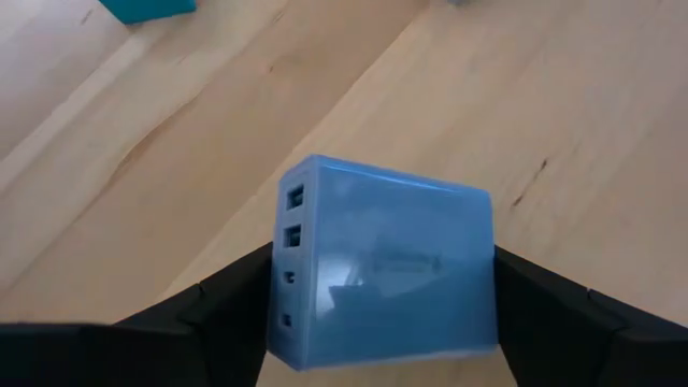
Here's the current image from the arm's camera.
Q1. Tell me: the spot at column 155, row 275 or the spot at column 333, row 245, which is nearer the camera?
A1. the spot at column 333, row 245

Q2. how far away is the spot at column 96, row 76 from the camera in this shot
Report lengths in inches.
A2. 5.7 inches

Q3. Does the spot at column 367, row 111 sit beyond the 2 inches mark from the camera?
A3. yes

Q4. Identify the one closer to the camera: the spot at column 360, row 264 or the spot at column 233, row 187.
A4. the spot at column 360, row 264

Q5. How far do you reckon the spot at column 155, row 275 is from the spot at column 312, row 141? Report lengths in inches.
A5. 2.9 inches

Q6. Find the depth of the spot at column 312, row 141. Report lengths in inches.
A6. 5.1 inches

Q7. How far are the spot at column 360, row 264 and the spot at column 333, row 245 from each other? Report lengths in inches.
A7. 0.3 inches

